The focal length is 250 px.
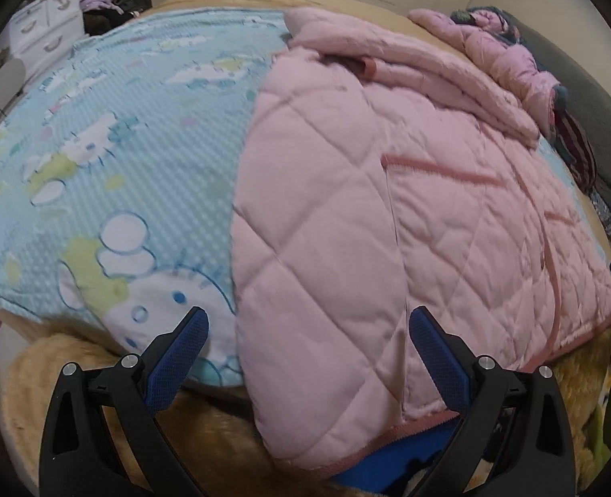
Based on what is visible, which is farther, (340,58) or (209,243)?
(340,58)

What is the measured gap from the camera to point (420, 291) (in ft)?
0.40

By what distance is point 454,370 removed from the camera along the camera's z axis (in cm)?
6.7

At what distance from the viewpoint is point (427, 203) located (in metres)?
0.14

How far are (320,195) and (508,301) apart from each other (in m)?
0.15

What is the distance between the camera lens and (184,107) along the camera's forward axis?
172 millimetres

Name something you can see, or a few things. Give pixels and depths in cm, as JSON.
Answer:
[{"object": "pink quilted jacket", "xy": [388, 211], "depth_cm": 13.1}, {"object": "light blue cartoon-print blanket", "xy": [119, 146], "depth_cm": 13.9}]

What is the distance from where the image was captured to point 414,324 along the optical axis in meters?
0.10

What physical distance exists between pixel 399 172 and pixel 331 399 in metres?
0.13

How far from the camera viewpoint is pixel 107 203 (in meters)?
0.12

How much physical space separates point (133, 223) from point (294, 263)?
99 millimetres

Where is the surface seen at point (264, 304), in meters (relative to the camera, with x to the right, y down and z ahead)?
(-0.018, 0.024, 0.105)

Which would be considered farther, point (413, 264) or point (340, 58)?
point (340, 58)

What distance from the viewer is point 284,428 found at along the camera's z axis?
0.294 ft

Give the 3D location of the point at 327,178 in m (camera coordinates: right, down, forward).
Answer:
(0.012, -0.037, 0.128)

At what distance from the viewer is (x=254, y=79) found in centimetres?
21.1

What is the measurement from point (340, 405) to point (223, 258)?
0.10 meters

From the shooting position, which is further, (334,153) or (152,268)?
(334,153)
